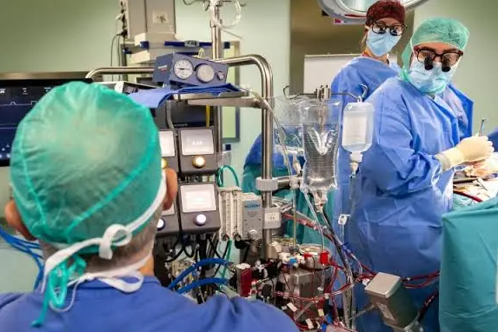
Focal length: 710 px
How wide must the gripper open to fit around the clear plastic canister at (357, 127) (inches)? 3.4 inches
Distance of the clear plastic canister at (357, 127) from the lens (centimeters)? 196.7 centimeters
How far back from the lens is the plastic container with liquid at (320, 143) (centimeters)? 200.2 centimeters
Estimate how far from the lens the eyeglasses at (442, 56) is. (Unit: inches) 94.1 inches
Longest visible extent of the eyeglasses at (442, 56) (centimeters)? 15.0 centimeters
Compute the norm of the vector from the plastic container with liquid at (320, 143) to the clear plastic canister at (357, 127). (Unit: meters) 0.113 meters
